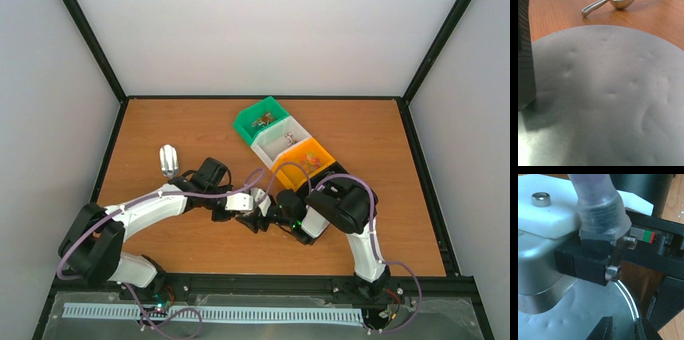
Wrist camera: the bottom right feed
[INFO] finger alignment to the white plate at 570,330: Left by 3cm, down by 0cm
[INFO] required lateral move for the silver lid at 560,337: Left
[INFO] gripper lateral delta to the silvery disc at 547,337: Left by 4cm
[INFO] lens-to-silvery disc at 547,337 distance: 10cm
